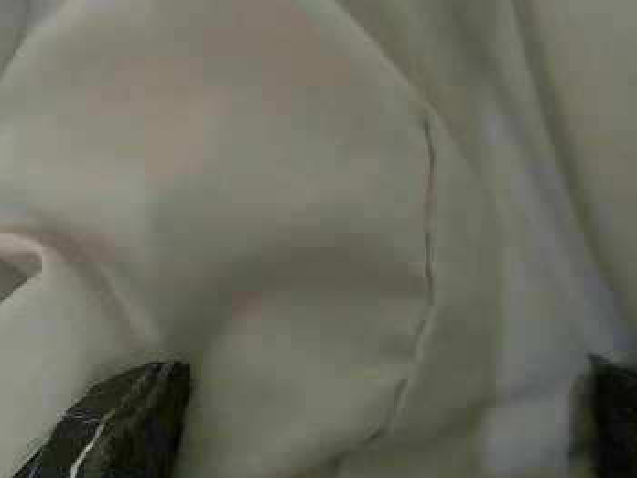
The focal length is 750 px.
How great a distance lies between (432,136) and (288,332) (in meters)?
0.031

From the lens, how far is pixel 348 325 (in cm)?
9.7

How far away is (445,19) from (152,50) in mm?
38

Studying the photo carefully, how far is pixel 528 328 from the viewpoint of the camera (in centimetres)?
9.9

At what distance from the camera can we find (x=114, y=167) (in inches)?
3.93

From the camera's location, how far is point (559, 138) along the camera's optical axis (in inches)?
3.79

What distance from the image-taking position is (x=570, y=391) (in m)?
0.101

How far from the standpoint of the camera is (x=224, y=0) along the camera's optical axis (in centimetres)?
9.4

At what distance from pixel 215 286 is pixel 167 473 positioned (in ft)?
0.084

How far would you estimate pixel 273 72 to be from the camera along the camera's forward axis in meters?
0.094

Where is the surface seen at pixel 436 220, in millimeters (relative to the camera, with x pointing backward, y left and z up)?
(-94, -14, 2)

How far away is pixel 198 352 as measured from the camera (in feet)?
0.333

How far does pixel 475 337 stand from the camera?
0.320 ft

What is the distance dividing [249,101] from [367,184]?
1.8 centimetres

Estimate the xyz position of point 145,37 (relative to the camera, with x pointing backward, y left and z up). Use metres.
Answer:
(-0.097, 0.023, 0.026)

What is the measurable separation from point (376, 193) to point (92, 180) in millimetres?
39

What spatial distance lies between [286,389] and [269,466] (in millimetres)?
10

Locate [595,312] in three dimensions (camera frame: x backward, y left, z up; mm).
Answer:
(-101, -37, -10)
